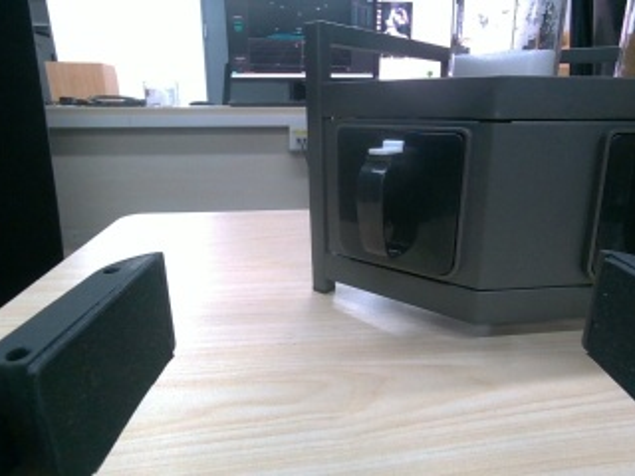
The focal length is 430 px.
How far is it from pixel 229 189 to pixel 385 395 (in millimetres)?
1532

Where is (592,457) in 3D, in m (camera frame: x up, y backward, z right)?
(-0.071, -0.134, 0.089)

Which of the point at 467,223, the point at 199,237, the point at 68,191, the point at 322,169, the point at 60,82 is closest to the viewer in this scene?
the point at 467,223

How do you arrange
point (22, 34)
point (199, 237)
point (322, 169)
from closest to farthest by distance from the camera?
point (322, 169) < point (199, 237) < point (22, 34)

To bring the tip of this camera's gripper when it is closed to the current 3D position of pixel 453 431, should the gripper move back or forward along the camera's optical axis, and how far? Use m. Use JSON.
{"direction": "forward", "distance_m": 0.034}

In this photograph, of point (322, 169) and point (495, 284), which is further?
point (322, 169)

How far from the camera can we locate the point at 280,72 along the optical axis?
1.827 metres

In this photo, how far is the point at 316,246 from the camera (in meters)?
0.250

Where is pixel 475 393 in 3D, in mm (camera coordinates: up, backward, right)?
(-61, -166, 62)

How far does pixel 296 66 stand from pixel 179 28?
191.0cm

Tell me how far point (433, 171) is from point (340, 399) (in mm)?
103

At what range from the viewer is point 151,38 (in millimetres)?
3301

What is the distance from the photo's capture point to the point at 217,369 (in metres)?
0.185

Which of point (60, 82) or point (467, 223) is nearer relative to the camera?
point (467, 223)

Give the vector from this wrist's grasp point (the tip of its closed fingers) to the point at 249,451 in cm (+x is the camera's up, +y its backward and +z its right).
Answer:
(-6.1, -2.7, -3.6)

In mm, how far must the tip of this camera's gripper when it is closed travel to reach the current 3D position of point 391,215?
83

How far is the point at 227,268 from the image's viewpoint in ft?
0.995

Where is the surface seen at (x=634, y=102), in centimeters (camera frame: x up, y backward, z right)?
(5.8, -17.8, 13.6)

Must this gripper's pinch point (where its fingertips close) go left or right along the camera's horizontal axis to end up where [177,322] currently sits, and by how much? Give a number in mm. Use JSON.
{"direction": "left", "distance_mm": 87}

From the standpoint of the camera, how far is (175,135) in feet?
5.078

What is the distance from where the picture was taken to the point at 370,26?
1.771 meters

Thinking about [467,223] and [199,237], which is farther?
[199,237]

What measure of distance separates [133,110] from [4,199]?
0.505 metres

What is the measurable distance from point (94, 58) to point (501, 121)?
12.901 ft

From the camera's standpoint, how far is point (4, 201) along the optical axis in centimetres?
116.9

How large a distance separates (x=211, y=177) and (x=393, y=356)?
150.8 centimetres

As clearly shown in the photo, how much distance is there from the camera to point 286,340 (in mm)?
208
